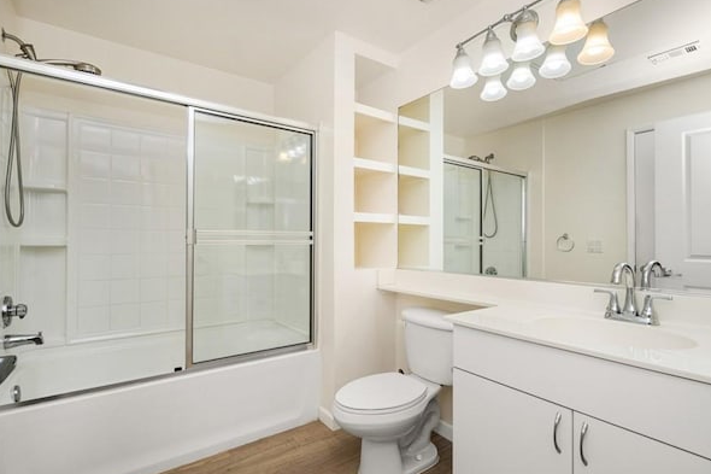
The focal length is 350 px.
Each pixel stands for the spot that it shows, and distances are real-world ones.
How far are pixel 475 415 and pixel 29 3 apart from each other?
2.96 m

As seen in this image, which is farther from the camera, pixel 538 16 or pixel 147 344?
pixel 147 344

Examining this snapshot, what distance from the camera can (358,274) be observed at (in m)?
2.24

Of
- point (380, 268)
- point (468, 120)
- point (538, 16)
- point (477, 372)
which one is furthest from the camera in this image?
point (380, 268)

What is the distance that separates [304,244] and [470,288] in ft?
3.52

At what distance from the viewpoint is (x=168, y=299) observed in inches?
99.9

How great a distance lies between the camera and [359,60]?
7.71 feet

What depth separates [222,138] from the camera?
7.01 feet

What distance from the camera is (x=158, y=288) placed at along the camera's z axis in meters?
2.52

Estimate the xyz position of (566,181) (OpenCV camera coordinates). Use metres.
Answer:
(0.96, -0.25, 1.57)

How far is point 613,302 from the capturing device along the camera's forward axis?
131 centimetres

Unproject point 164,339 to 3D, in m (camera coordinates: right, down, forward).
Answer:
(-1.28, 0.69, 2.37)

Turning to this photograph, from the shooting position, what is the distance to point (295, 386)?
7.07 ft

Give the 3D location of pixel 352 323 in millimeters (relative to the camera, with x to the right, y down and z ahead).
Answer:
(-17, 548, 2198)

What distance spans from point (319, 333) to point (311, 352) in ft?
0.42

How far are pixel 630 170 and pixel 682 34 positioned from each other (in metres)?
0.50

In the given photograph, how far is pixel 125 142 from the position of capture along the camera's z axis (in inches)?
95.8

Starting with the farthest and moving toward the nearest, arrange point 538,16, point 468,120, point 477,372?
point 468,120
point 538,16
point 477,372

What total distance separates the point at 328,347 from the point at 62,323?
1.66m

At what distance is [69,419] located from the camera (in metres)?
1.54

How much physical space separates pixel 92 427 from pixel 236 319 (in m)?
0.88

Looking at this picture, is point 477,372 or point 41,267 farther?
point 41,267

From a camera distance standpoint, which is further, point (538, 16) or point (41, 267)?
point (41, 267)
